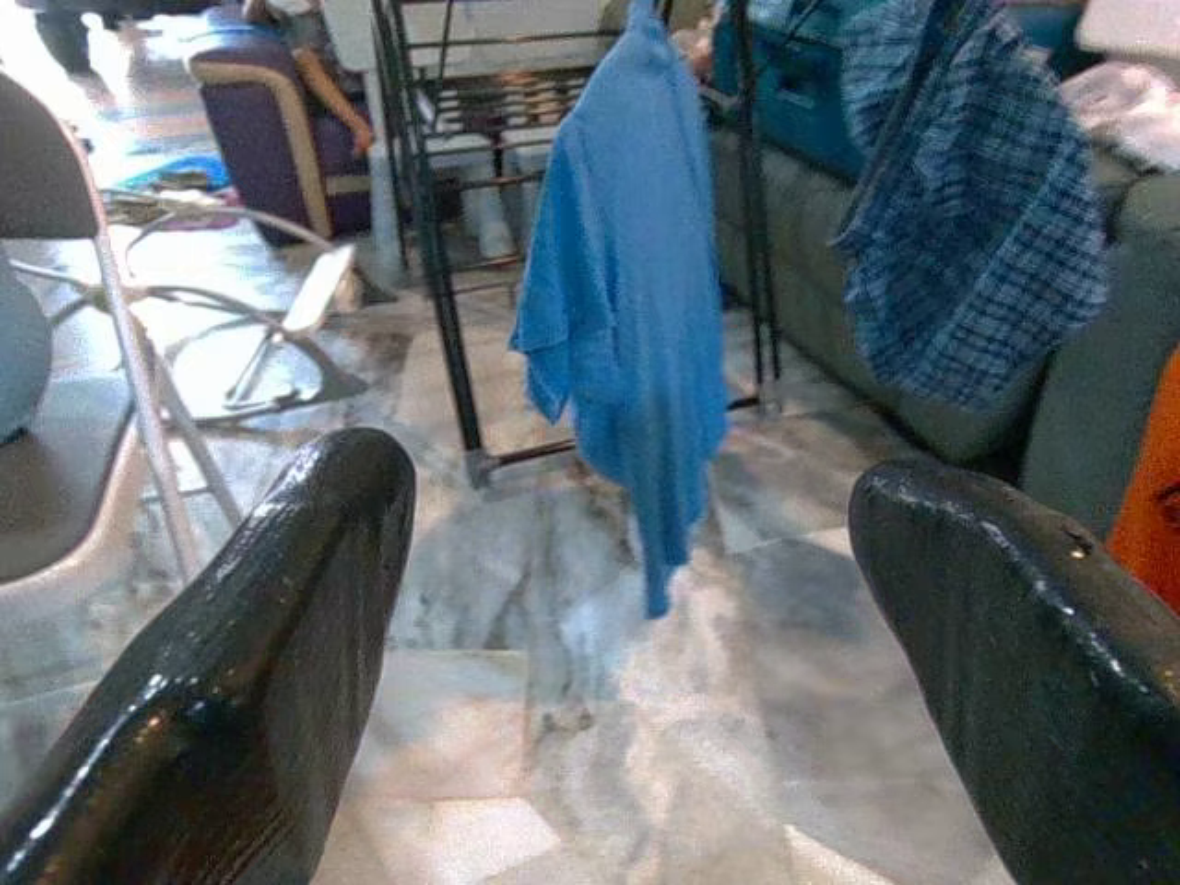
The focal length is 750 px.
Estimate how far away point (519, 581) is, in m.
1.102
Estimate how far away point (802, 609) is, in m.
1.070
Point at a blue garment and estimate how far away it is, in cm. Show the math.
Position in the image: (972, 240)
Opposite edges: (854, 204), (1097, 204)
Size in the image = 1097 - 854 = 243 px
Actual size ≈ 23.6 cm
Depth = focal length * actual size / size in the image = 750 * 23.6 / 243 = 72.8 cm
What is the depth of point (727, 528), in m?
1.193
